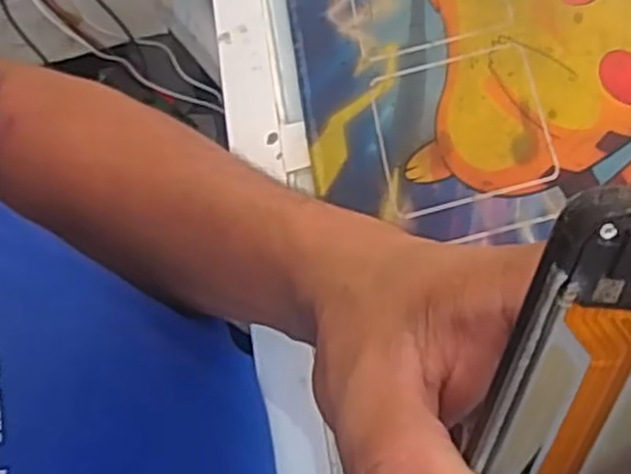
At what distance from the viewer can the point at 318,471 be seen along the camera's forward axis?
320 mm

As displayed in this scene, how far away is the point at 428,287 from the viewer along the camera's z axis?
18.6cm

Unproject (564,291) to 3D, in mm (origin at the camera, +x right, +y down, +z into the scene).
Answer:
(41, 9, 119)

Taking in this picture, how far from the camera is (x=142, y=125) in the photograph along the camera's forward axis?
0.33m

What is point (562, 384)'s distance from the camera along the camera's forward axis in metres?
0.14

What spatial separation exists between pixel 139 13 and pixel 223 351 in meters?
0.65

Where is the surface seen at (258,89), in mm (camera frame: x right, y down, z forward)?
(-26, -74, 380)

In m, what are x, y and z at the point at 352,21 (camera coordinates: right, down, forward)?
(0.019, -0.109, 0.373)

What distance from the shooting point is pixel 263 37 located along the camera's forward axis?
39.2 cm

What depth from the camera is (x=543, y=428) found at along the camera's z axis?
0.478 feet

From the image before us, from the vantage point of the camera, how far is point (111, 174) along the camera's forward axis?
0.31 metres

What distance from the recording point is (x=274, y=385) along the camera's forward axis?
335 mm

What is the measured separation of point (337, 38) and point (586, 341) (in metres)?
0.27

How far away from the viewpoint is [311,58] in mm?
373

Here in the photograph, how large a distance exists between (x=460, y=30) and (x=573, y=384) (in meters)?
0.25
